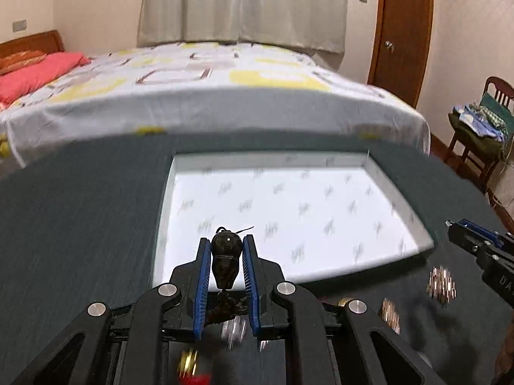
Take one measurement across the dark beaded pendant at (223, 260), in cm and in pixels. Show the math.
Physical size ≈ 3.0 cm
Endpoints: (216, 285), (232, 231)
Size in the image = √((232 - 216)² + (285 - 231)²) = 56 px
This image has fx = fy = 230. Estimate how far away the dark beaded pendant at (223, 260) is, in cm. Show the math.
Distance = focal length · physical size / size in the image = 230 · 3.0 / 56 = 12.3 cm
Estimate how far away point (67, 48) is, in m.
1.459
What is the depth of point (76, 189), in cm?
32.5
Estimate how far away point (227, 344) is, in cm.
16.3
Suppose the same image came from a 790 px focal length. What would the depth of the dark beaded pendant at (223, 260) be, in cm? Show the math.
Distance = focal length · physical size / size in the image = 790 · 3.0 / 56 = 42.3 cm
